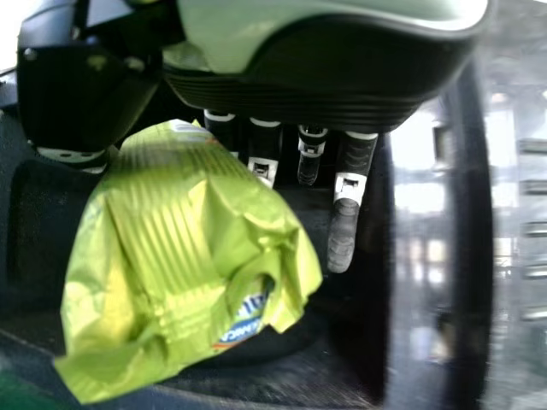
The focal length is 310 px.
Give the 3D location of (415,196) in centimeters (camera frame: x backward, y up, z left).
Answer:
(-14.7, -0.6, -6.4)

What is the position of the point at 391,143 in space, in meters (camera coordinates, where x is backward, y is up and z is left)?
(-0.154, 0.021, -0.054)

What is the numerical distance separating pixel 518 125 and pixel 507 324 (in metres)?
0.09

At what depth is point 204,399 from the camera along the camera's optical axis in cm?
15.4

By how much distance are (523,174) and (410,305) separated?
3.22 inches

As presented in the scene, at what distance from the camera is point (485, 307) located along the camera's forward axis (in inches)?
4.46

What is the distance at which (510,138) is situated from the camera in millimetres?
114

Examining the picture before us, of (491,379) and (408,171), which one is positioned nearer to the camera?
(491,379)

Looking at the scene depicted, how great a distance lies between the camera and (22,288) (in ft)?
0.67

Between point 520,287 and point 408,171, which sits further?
point 408,171

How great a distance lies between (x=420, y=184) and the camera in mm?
147

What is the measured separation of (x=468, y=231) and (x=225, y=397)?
161 mm

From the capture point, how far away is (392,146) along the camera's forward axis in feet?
0.50

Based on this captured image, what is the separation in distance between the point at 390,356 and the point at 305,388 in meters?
0.06

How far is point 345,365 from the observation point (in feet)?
0.54

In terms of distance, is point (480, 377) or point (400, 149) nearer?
point (480, 377)

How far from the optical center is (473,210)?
5.04 inches

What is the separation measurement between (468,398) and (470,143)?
12.3 centimetres

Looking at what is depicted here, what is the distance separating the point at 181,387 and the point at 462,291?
16.8 centimetres

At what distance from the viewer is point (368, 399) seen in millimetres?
140

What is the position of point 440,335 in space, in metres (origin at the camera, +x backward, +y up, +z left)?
(-0.135, -0.076, -0.078)
